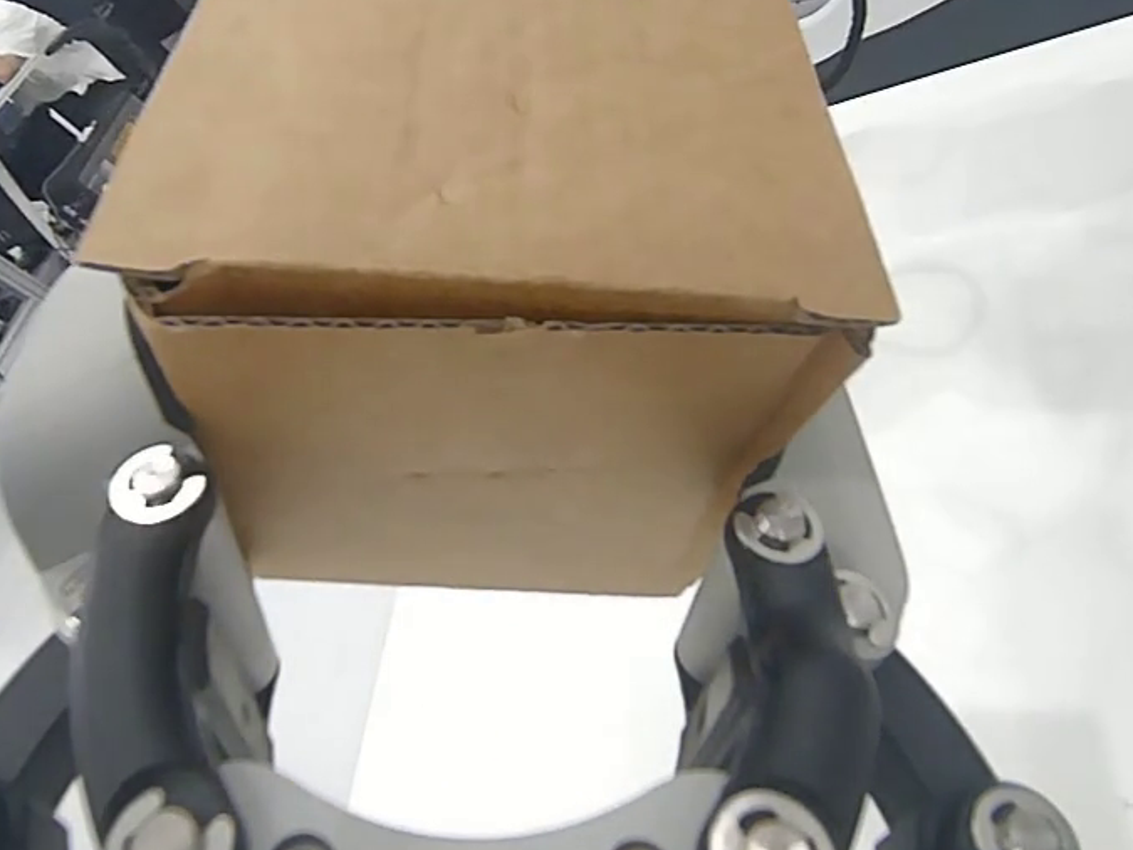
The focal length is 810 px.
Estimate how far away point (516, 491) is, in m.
0.109
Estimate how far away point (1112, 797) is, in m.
0.337
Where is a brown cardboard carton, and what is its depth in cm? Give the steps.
Position in the image: (484, 224)
Endpoints: (93, 221), (882, 269)
Size in the image = √((882 − 93)² + (269 − 221)²) = 790 px
Real size ≈ 8.2 cm
Distance from the camera = focal length × real size ÷ size in the image = 810 × 8.2 ÷ 790 = 8.4 cm
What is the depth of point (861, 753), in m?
0.071
